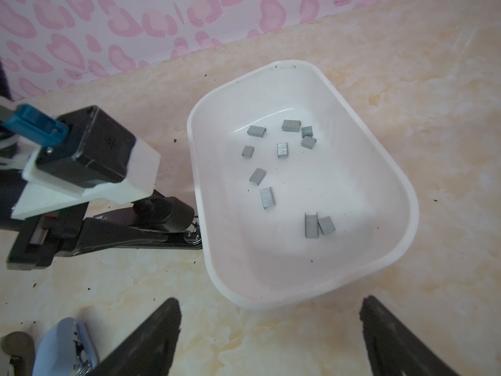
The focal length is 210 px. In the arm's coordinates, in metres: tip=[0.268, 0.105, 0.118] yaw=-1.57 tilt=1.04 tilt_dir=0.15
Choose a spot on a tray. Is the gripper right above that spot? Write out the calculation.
Tray: at (194, 162)
Going straight down, the gripper lands at: (297, 317)
Offset right in the picture: about -0.084 m
Offset up in the picture: about 0.124 m
Picture right, in the arm's axes = (cos(yaw), sin(yaw)) = (cos(-1.57), sin(-1.57)) = (0.001, -1.000)
Picture up, in the arm's axes = (-sin(yaw), cos(yaw)) = (1.000, 0.001)
Move = offset right * picture right + offset up * picture up = -0.084 * (0.001, -1.000) + 0.124 * (1.000, 0.001) = (0.124, 0.084) m
Goal = tip + move = (0.268, 0.105) + (0.124, 0.084) = (0.392, 0.189) m
Distance to move = sqrt(0.124^2 + 0.084^2) = 0.150 m
Lined up (within 0.02 m)? 0.150 >= 0.02, so no
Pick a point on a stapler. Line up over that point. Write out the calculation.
Stapler: at (173, 215)
Going straight down, the gripper lands at: (297, 317)
Offset right in the picture: about -0.096 m
Offset up in the picture: about 0.072 m
Picture right, in the arm's axes = (cos(yaw), sin(yaw)) = (cos(-1.57), sin(-1.57)) = (0.001, -1.000)
Picture up, in the arm's axes = (-sin(yaw), cos(yaw)) = (1.000, 0.001)
Move = offset right * picture right + offset up * picture up = -0.096 * (0.001, -1.000) + 0.072 * (1.000, 0.001) = (0.072, 0.096) m
Goal = tip + move = (0.268, 0.105) + (0.072, 0.096) = (0.340, 0.201) m
Distance to move = sqrt(0.072^2 + 0.096^2) = 0.120 m
Lined up before the move (within 0.02 m)? 0.120 >= 0.02, so no
